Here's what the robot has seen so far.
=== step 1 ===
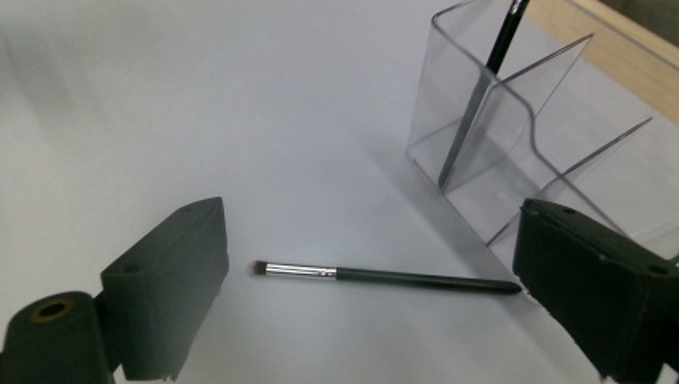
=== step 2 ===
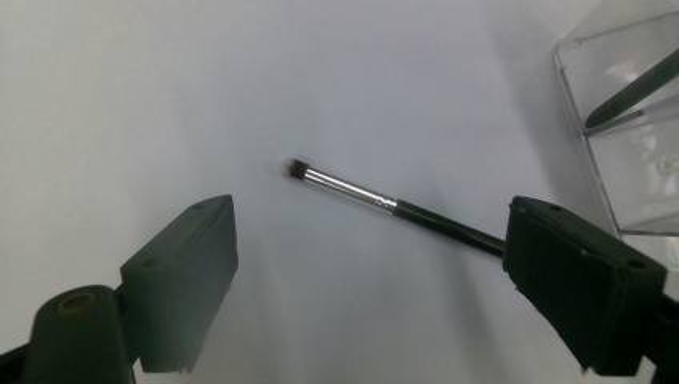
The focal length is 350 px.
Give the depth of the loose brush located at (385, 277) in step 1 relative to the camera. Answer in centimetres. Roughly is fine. 20
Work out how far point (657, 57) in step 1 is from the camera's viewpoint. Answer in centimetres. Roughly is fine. 14
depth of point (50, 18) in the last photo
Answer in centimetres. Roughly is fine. 17
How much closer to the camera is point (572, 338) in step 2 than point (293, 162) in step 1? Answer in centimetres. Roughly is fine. 17
